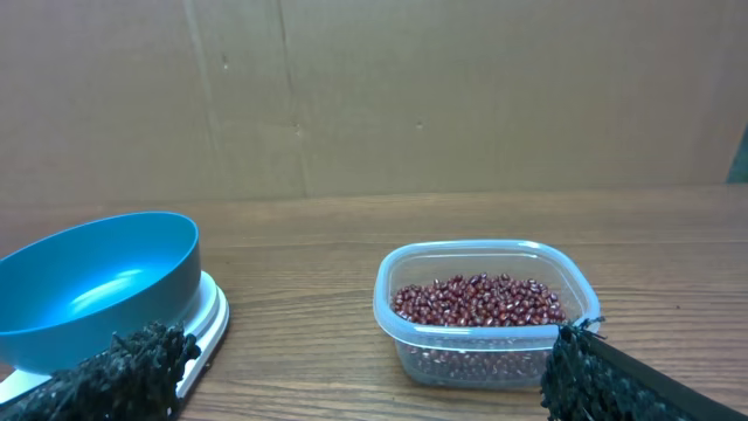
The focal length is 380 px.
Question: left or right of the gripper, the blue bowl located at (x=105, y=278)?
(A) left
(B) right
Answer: (A)

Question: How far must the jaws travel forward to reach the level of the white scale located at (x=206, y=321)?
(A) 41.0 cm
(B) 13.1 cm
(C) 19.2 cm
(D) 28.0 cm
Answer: (C)

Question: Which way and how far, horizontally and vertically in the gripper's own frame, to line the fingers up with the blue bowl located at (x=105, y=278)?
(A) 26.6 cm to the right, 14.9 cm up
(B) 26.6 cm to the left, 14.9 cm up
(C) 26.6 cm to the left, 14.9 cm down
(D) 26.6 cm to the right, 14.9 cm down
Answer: (C)

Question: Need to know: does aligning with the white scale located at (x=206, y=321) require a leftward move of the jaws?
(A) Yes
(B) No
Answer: (A)

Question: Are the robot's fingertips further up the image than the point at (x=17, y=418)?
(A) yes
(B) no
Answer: (A)

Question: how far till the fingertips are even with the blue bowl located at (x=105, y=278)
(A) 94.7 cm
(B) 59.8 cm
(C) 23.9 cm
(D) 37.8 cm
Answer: (C)

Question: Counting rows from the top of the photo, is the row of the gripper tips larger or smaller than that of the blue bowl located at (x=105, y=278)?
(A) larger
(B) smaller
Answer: (A)

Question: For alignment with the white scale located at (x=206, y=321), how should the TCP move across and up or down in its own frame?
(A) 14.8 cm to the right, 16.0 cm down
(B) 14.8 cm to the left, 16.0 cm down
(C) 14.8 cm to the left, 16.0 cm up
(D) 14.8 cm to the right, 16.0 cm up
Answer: (B)

